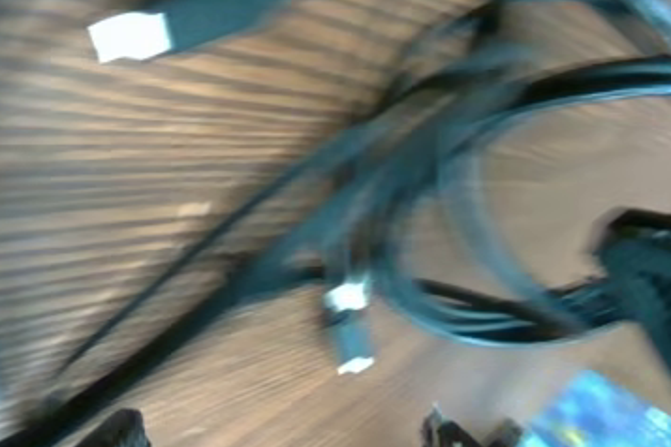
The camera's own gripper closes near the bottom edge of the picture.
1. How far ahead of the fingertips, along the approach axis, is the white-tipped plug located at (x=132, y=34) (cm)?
The axial distance from the jaws to the white-tipped plug located at (x=132, y=34) is 4.3 cm.
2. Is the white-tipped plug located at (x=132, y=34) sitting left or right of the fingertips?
In this image, the white-tipped plug located at (x=132, y=34) sits on the gripper's left.
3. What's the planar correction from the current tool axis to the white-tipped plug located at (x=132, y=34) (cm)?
To line the gripper up with the white-tipped plug located at (x=132, y=34) in its own frame, it should move 2.8 cm to the left and 5.5 cm up.
